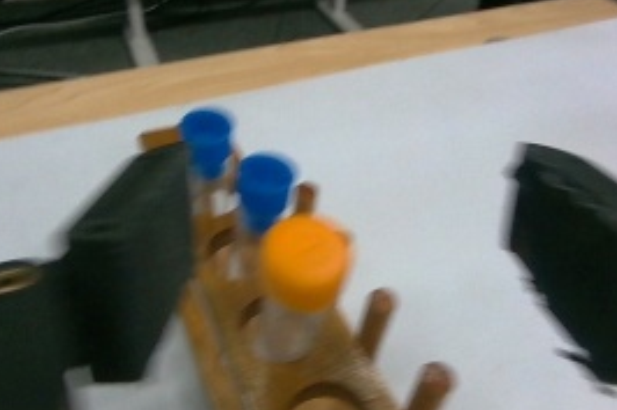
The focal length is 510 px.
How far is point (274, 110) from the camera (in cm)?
38.1
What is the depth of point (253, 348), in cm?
13.8
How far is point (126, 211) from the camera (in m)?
0.07
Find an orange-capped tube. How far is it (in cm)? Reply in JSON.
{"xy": [305, 265], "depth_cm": 11.4}
